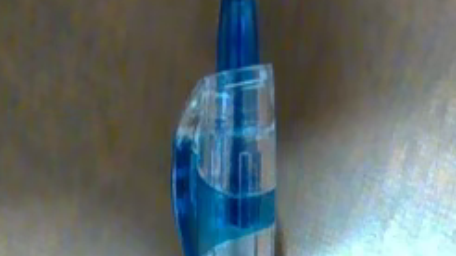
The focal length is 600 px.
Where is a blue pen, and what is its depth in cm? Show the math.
Position in the image: (227, 134)
Edges: (175, 207), (275, 207)
Span in the image = 275 - 175 = 100 px
Real span ~ 1.6 cm
Depth = focal length * real span / span in the image = 600 * 1.6 / 100 = 9.6 cm
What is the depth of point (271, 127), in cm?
9.3
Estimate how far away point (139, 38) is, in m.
0.091
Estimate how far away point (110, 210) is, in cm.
9.7
